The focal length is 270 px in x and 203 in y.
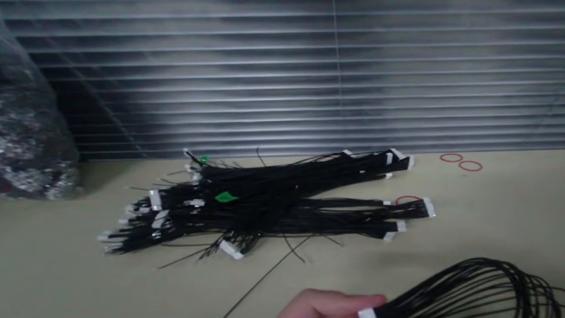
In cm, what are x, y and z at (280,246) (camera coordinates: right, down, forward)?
(-0.3, 11.9, 27.4)

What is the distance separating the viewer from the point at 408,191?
0.345m

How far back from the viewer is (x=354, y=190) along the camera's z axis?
14.20 inches

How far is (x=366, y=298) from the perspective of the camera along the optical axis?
5.03 inches

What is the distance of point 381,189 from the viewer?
358 mm

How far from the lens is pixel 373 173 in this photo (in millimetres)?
386

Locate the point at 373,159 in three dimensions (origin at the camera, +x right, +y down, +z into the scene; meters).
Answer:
(0.132, -0.001, 0.390)

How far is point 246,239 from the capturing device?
0.292 m

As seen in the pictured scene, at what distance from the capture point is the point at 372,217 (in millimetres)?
291

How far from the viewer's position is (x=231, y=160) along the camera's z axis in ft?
1.667

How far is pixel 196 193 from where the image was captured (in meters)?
0.389
